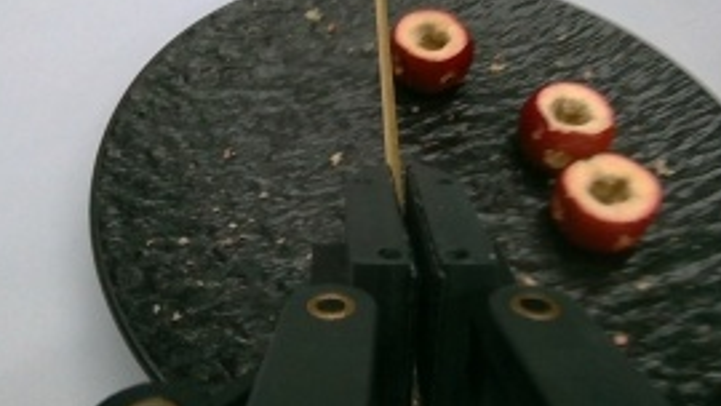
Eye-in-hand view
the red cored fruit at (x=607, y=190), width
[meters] 0.027
